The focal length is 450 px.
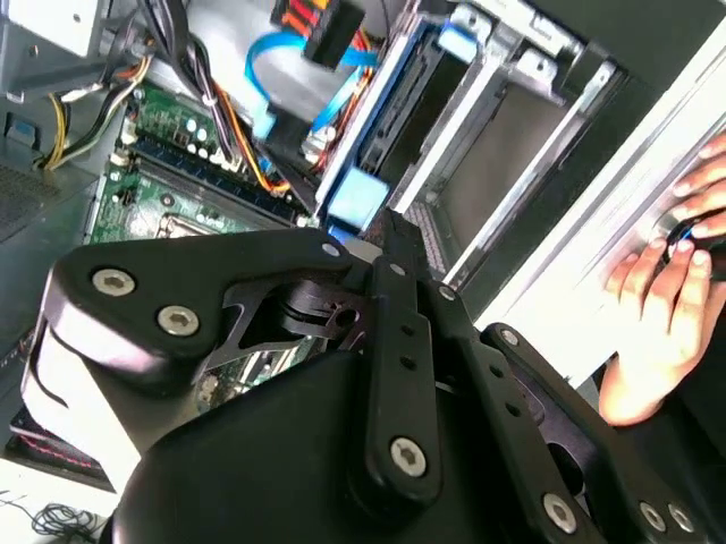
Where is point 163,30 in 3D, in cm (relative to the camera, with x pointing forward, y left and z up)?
(22.9, 10.2, 12.4)

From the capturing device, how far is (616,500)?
83 millimetres

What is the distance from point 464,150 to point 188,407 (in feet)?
1.099

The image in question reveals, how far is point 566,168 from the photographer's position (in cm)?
19.8

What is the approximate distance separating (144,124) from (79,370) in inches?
12.94

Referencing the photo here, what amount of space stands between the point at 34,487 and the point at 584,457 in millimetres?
382

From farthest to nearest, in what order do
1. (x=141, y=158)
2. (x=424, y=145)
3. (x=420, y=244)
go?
(x=141, y=158), (x=424, y=145), (x=420, y=244)

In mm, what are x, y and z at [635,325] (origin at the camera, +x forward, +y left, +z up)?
(409, -252, -52)

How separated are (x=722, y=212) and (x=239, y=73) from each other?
40.0 cm

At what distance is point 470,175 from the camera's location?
0.334 m

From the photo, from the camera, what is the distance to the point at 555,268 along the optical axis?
0.428m

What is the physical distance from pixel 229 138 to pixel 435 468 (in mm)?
283

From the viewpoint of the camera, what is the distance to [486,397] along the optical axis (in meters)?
0.086

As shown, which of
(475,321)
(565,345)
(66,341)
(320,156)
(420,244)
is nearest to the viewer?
(66,341)

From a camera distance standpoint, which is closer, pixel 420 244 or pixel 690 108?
pixel 420 244

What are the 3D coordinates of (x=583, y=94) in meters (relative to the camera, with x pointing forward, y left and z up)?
(0.190, -0.095, 0.075)

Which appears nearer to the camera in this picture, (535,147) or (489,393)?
(489,393)

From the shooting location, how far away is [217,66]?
339 millimetres

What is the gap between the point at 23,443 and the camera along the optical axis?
31.9 cm

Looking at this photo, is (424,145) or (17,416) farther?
(17,416)

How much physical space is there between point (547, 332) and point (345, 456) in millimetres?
447

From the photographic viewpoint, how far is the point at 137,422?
0.212 feet

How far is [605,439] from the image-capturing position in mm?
95
